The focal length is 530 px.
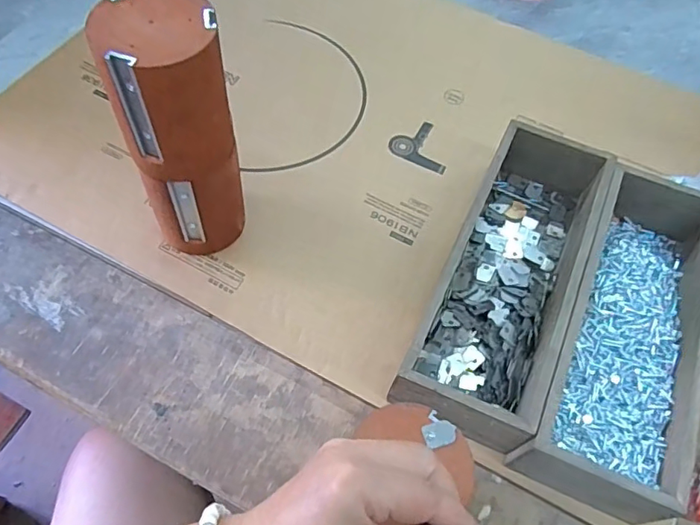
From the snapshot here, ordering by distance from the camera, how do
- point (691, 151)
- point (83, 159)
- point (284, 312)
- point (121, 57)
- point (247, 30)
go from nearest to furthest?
point (121, 57) → point (284, 312) → point (83, 159) → point (691, 151) → point (247, 30)

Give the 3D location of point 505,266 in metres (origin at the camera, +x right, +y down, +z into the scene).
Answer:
(0.135, 0.006, 0.481)

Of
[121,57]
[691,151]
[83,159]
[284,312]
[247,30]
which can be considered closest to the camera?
[121,57]

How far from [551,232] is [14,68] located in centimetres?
60.4

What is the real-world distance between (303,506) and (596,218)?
0.357m

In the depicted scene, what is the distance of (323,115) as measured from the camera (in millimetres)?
584

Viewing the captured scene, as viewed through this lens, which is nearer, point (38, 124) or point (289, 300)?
point (289, 300)

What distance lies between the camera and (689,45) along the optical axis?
70.0cm

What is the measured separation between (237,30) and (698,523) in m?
0.657

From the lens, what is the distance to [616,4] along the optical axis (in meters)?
0.731

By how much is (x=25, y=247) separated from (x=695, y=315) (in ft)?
1.893

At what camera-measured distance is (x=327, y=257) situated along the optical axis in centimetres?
49.0

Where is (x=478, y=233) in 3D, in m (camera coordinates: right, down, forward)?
(0.115, -0.024, 0.500)

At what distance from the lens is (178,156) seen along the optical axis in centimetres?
37.5

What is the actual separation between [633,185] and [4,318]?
57.7cm

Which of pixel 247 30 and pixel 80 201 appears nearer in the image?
pixel 80 201

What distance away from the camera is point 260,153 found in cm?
52.9

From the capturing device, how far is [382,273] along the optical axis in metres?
0.489

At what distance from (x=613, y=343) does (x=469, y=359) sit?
0.113 m

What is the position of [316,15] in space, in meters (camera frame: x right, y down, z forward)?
(-0.045, -0.299, 0.684)

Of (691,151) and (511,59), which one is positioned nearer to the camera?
(691,151)

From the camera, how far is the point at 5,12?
64.8cm

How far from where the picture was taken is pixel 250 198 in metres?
0.501
